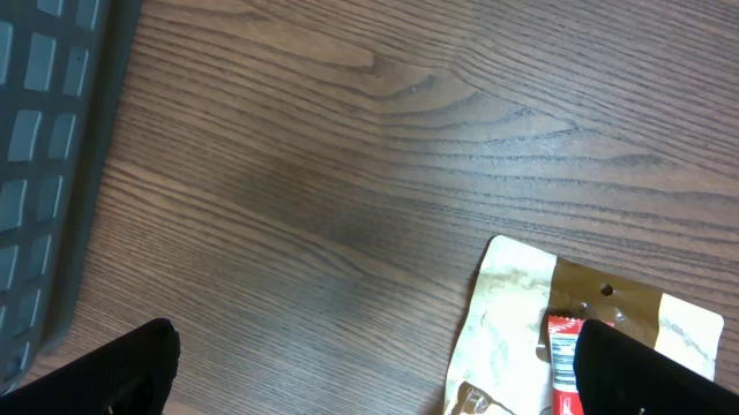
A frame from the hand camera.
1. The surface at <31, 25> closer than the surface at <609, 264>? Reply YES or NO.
YES
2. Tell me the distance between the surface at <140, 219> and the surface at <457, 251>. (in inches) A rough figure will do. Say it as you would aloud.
nine inches
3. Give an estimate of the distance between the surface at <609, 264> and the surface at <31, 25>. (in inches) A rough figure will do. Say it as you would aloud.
fourteen inches
